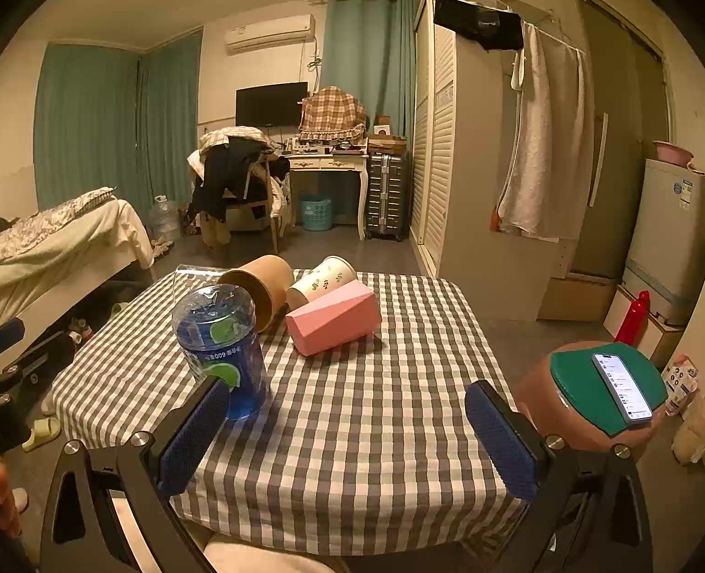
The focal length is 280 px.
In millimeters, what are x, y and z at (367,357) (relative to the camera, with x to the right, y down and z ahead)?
(17, 80, 313)

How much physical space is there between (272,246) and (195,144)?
1.792m

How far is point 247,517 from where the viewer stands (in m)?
0.162

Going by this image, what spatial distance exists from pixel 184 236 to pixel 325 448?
288.8 centimetres

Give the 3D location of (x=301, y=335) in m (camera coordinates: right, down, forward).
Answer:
(-0.052, 0.050, 0.286)

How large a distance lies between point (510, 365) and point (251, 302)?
3.760 feet

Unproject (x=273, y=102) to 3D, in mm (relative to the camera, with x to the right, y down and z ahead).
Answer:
(-743, -1777, 2230)

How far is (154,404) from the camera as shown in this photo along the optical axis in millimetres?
222

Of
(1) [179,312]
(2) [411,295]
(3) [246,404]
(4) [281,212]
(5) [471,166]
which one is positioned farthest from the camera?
(4) [281,212]

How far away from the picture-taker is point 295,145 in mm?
2244

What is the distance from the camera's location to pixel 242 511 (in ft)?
0.533

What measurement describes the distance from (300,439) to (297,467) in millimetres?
29

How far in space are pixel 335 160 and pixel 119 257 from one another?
5.548 ft

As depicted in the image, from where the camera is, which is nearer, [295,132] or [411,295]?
[411,295]

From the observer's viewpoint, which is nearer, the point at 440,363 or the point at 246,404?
the point at 246,404

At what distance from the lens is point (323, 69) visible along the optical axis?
2094 mm

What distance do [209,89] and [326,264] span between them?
3195 mm

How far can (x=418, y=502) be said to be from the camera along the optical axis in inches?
6.29

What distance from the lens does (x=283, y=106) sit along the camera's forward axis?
2.245 metres

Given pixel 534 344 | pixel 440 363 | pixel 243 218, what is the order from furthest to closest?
1. pixel 243 218
2. pixel 534 344
3. pixel 440 363

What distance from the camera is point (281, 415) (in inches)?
9.21

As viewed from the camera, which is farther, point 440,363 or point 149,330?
point 149,330

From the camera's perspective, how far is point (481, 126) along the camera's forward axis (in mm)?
918
